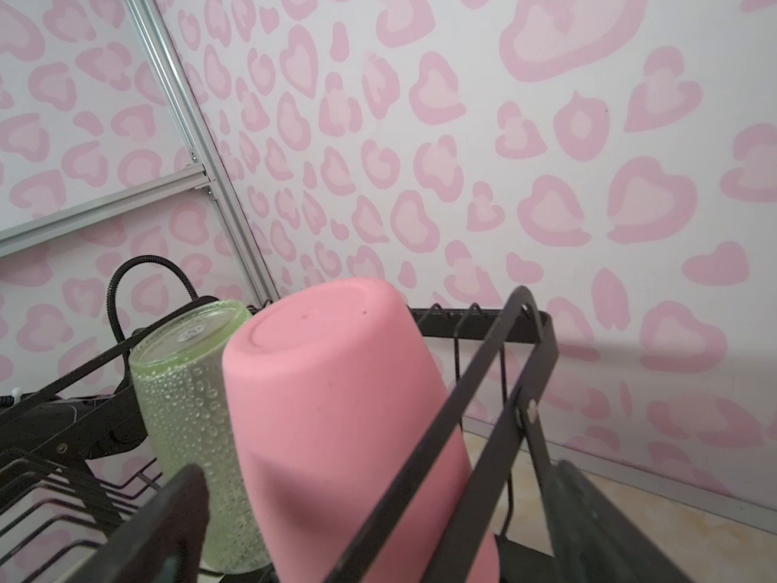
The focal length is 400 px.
fingers to the upturned pink cup @ (338, 427) how far
roughly 1.5 cm

